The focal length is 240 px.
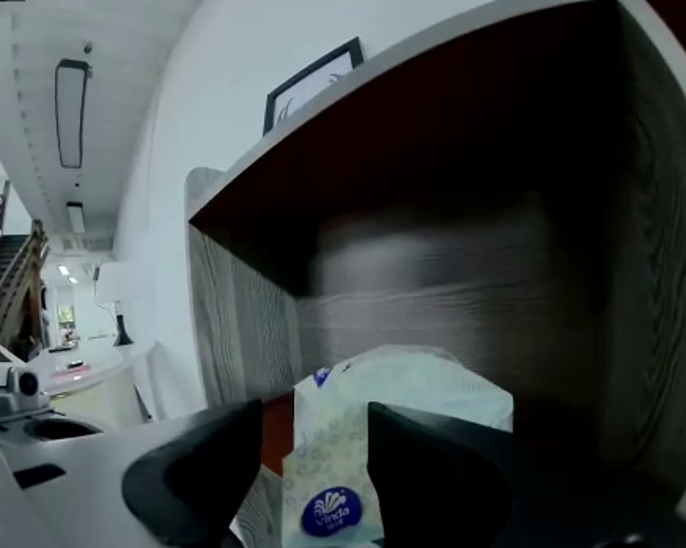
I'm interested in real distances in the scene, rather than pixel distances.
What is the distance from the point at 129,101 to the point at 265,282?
7.605 feet

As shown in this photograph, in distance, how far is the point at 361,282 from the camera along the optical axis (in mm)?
246

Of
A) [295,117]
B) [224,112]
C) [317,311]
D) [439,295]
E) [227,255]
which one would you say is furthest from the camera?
[224,112]

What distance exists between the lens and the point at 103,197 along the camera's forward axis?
220.2 centimetres

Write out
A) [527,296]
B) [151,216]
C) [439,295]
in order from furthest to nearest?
[151,216] > [439,295] > [527,296]

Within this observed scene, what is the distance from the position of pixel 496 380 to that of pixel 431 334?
0.065 m

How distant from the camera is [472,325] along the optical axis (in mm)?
182

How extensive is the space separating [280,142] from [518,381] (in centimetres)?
23.2

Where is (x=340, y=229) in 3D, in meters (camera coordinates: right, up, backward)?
(-0.002, 0.049, -0.261)

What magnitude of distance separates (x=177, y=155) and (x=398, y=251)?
0.825 m

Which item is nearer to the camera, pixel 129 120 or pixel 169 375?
pixel 169 375

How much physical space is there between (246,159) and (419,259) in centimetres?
15.9

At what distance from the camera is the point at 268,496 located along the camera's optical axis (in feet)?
0.699

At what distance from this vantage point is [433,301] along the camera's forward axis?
0.665 feet

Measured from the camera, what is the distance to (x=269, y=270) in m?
0.271

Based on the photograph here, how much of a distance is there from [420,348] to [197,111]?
0.808 metres

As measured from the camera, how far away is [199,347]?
0.191 meters

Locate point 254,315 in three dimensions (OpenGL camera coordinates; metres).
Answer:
(-0.097, -0.045, -0.246)

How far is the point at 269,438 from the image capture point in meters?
0.172

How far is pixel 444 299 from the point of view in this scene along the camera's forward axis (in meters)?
0.197

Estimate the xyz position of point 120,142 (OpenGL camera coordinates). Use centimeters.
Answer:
(-207.9, 133.3, -156.8)

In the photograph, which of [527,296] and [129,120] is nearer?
[527,296]

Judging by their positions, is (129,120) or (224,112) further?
(129,120)
